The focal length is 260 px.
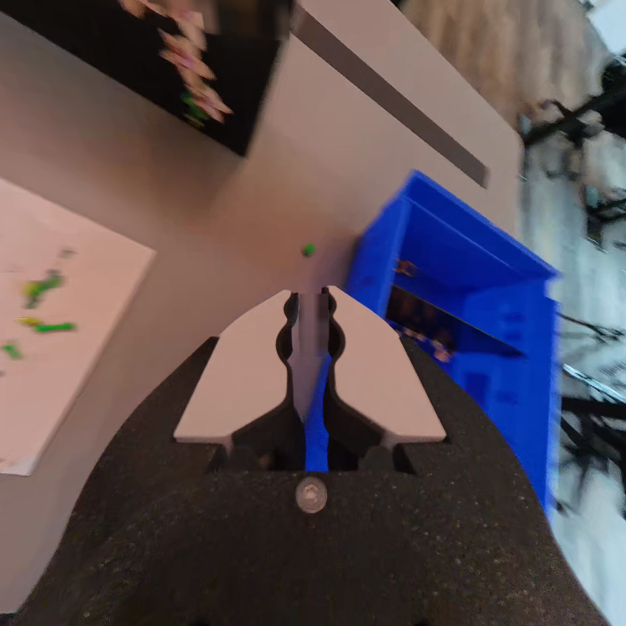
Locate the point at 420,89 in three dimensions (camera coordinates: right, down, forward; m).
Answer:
(0.167, -0.347, 0.408)

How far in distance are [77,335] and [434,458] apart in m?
0.24

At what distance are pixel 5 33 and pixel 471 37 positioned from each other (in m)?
2.78

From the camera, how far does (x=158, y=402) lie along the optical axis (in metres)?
0.07

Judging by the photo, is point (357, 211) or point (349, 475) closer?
point (349, 475)

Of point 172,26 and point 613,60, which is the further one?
point 613,60

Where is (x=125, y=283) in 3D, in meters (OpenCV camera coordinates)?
(-0.150, -0.024, 0.210)

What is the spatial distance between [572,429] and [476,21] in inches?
113.02

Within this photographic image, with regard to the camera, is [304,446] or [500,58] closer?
[304,446]

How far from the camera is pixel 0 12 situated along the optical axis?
0.20 metres

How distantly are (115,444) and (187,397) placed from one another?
0.058ft

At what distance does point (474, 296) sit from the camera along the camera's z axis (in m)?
0.36

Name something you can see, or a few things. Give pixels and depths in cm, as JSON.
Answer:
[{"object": "instruction sheet", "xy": [67, 305], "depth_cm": 19.3}, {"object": "blue parts bin", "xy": [474, 305], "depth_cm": 35.3}]

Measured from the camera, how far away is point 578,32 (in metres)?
2.81

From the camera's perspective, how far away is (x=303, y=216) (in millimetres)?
289

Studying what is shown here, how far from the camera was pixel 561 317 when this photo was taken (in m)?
1.83

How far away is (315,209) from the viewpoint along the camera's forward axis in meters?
0.30

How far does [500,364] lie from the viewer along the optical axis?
0.30m
